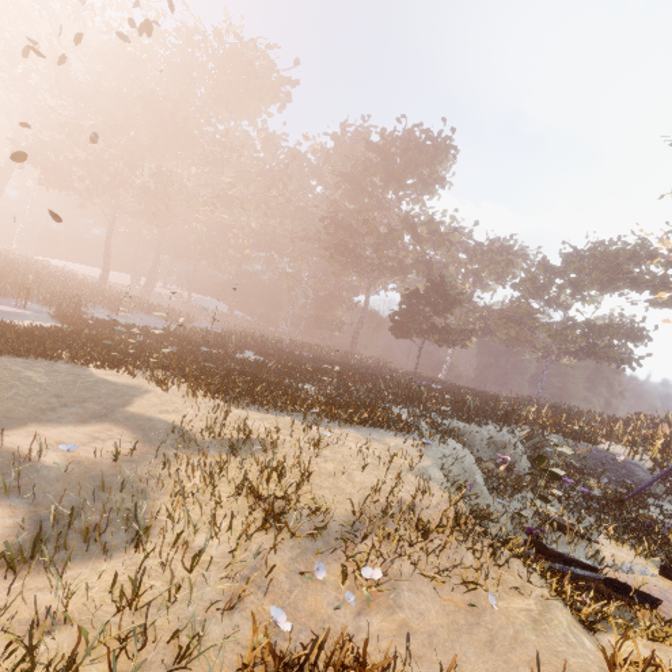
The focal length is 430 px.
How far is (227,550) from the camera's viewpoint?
15.2 ft

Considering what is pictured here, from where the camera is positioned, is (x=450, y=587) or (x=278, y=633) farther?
(x=450, y=587)

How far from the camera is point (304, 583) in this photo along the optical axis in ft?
15.7

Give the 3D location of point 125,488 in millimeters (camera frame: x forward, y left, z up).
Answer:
(5804, 2949, -2128)

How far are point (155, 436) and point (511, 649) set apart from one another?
6225 millimetres

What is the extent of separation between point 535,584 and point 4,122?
3155 inches

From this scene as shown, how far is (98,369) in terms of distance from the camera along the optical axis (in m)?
10.6

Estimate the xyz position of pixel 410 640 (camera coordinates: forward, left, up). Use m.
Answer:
(4.44, -0.77, -3.20)

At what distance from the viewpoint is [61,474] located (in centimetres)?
578

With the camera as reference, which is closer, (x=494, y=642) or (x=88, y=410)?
(x=494, y=642)

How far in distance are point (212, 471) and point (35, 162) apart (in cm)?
4552

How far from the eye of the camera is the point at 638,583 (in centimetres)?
759

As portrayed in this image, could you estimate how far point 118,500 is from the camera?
5.43 metres

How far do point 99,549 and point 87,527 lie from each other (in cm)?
29

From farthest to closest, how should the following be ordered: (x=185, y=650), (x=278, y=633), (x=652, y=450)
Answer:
(x=652, y=450) → (x=278, y=633) → (x=185, y=650)

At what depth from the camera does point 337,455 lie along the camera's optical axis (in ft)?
27.5

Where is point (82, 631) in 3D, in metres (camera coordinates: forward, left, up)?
(2.83, 1.77, -2.06)

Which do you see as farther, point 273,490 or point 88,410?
point 88,410

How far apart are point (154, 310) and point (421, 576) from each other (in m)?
41.3

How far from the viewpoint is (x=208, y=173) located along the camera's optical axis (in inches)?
2103

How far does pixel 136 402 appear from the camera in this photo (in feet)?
29.6

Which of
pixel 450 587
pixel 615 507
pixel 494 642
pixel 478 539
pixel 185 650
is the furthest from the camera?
pixel 615 507

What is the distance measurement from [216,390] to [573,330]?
44.6 m
